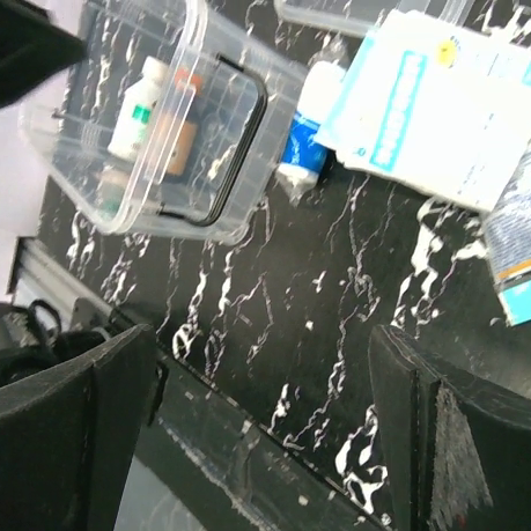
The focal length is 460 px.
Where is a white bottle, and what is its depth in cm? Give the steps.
Position in the image: (142, 95)
Opposite edges: (119, 156), (157, 59)
Apparent size = √((157 − 119)² + (156 − 59)²) = 104 px
Physical size ≈ 9.8 cm
Depth = focal length × physical size / apparent size = 460 × 9.8 / 104 = 43.3 cm
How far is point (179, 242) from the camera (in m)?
0.451
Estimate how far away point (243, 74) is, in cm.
29.2
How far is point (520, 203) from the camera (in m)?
0.243
